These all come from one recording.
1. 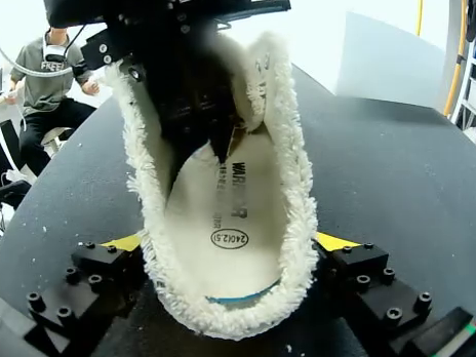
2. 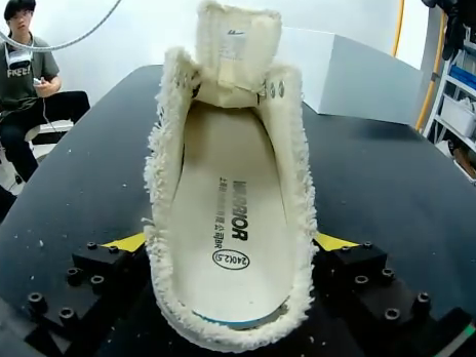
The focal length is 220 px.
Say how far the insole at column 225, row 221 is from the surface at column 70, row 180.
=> Straight line: 154 mm.
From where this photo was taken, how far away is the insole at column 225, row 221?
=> 113 mm or so.
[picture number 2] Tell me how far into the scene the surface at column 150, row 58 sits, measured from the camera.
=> It's about 1134 mm away.
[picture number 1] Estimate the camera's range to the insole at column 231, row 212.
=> That's 107 mm.
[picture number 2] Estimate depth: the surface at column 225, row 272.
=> Around 87 mm.
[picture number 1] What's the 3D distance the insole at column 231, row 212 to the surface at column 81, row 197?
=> It's about 129 mm.
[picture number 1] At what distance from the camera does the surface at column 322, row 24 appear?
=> 285 mm from the camera.
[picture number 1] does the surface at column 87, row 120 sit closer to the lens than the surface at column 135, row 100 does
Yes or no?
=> No
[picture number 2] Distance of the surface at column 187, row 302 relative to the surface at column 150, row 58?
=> roughly 1437 mm
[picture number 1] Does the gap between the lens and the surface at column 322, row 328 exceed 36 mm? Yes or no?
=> Yes
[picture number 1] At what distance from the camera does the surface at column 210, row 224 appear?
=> That's 103 mm.
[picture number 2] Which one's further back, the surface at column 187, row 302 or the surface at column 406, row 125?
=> Farther: the surface at column 406, row 125
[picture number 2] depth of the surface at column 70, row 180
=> It's roughly 155 mm from the lens.
